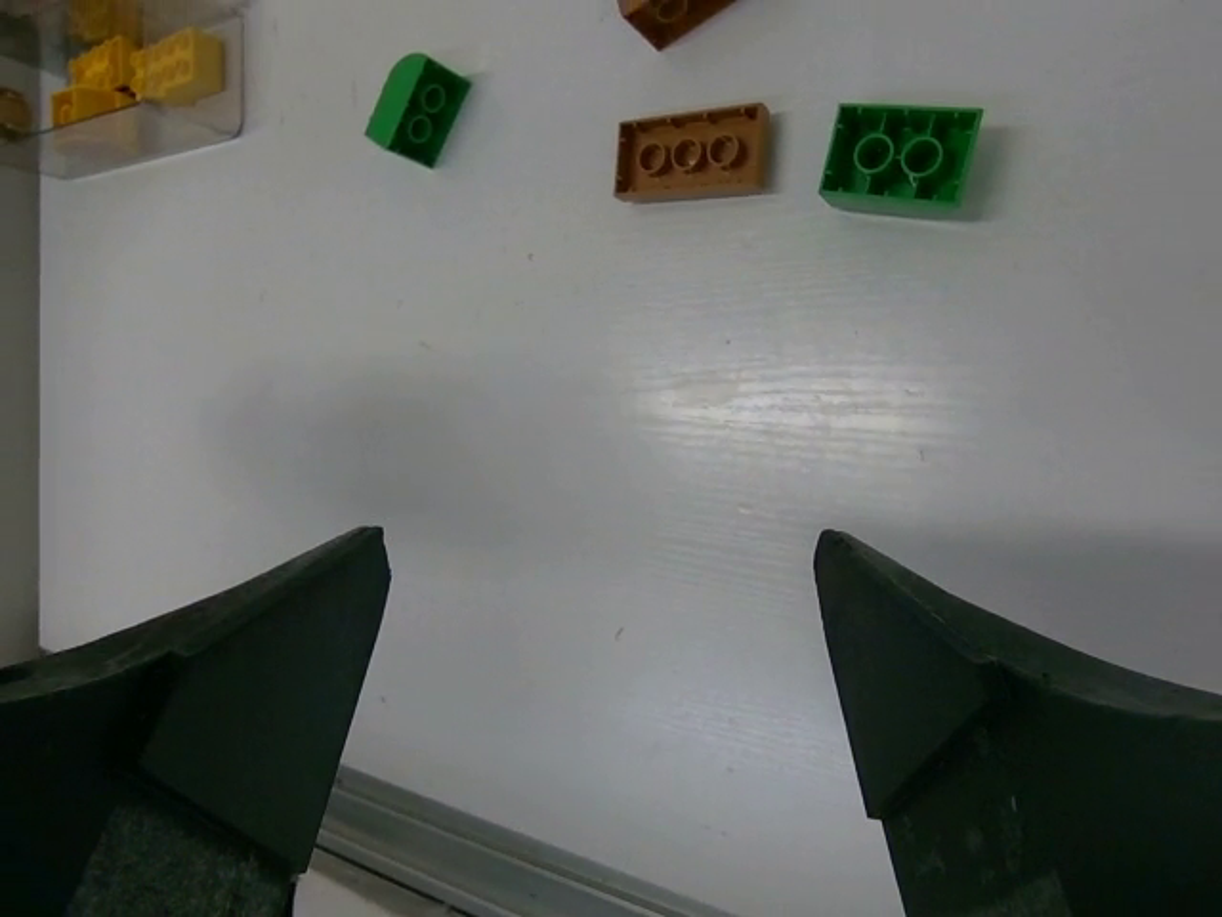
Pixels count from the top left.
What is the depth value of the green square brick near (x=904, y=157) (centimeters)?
About 24.9 centimeters.
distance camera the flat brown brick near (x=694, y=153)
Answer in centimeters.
About 30.4 centimeters.
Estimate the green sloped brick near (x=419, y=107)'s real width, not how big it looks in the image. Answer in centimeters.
About 3.6 centimeters.
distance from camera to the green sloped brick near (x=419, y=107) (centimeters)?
About 36.1 centimeters.
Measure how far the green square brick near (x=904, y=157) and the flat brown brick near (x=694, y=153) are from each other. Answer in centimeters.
About 8.9 centimeters.
